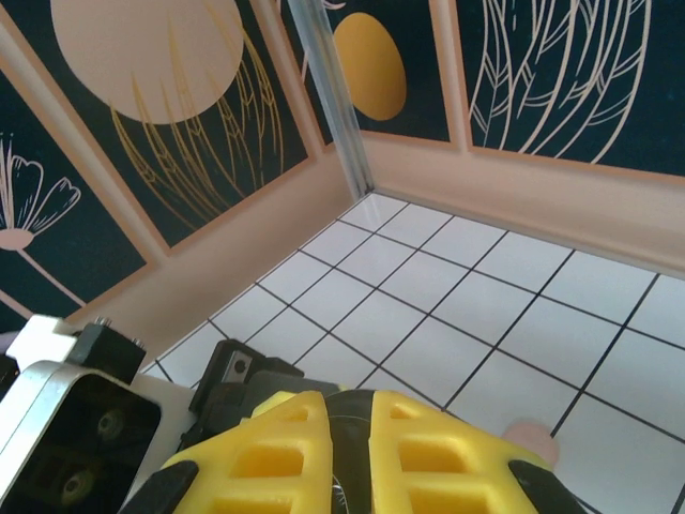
The point at [621, 23] or the point at [405, 41], which one's closer?
A. the point at [621, 23]
B. the point at [405, 41]
Answer:
A
The point at [419, 443] or the point at [307, 292], which one's closer?
A. the point at [419, 443]
B. the point at [307, 292]
Answer:
A
The point at [457, 372] or the point at [152, 431], which one's closer?
A. the point at [457, 372]
B. the point at [152, 431]
Answer:
B
